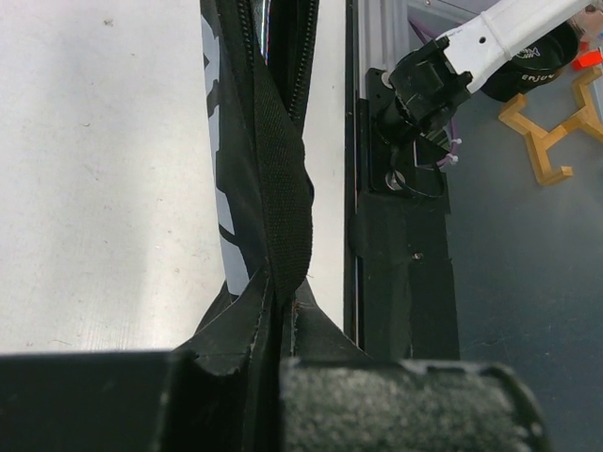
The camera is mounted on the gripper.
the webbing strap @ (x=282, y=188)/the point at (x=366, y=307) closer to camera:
the webbing strap @ (x=282, y=188)
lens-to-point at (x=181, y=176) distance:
0.465 meters
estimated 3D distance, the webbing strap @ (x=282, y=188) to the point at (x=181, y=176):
0.380 meters
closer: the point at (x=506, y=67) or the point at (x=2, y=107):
the point at (x=2, y=107)
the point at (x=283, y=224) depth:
0.111 meters
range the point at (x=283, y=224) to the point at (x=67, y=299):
0.364 meters
